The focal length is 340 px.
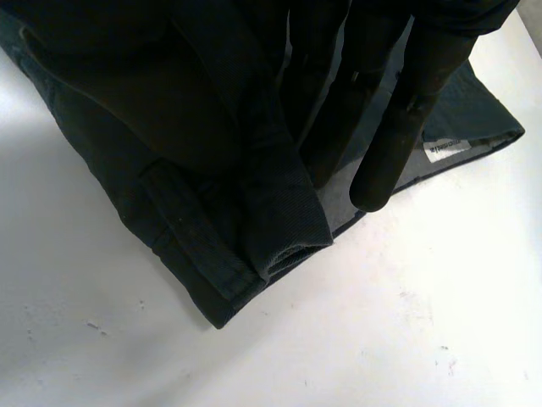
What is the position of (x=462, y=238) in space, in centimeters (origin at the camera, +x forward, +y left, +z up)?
(25.0, -14.7, -2.9)

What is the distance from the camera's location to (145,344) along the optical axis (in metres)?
0.117

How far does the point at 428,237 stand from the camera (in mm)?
227

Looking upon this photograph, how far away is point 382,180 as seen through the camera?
12.2cm

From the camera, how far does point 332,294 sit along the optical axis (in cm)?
16.9

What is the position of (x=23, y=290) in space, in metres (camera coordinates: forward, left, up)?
(0.105, 0.077, -0.028)

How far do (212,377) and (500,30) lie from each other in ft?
1.938

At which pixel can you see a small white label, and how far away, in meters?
(446, 150), 0.273 meters

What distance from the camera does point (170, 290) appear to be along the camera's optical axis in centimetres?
12.8

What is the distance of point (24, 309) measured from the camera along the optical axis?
0.103 m

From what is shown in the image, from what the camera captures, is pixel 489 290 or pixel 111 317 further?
pixel 489 290

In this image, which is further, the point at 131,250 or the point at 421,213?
the point at 421,213

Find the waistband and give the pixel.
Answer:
(279, 220)

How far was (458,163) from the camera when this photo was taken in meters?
0.279

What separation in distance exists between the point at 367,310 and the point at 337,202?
0.061 m

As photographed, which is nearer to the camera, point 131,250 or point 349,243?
point 131,250

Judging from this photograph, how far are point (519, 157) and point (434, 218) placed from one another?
0.207 m

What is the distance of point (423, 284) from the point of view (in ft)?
0.686

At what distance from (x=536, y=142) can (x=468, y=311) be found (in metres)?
0.303
